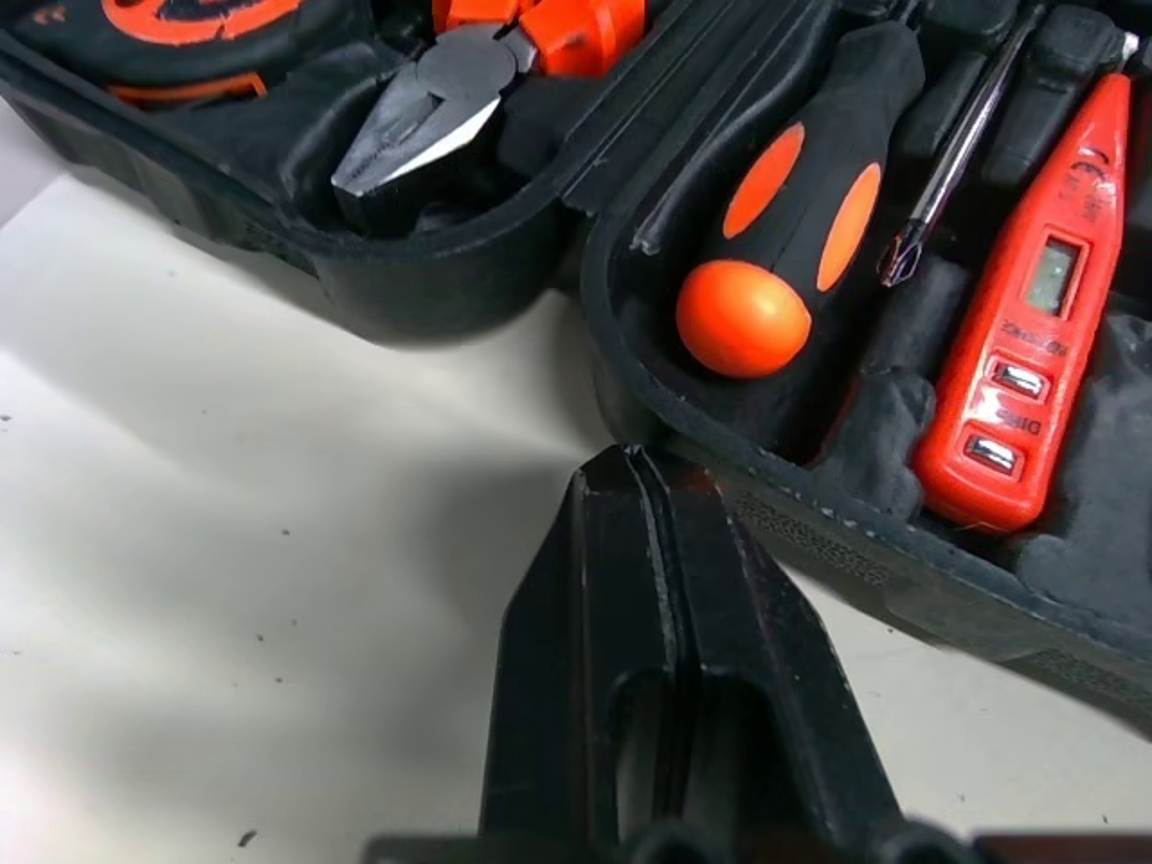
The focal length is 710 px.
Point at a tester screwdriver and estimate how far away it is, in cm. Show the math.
Position in the image: (1030, 324)
Edge pixels: (981, 279), (1102, 320)
Size in the image = √((1102 - 981)² + (320 - 279)²) = 128 px
True size ≈ 1.8 cm
Depth = focal length · true size / size in the image = 710 · 1.8 / 128 = 10.0 cm
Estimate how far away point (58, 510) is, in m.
0.108
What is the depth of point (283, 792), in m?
0.092
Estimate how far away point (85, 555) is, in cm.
10.5
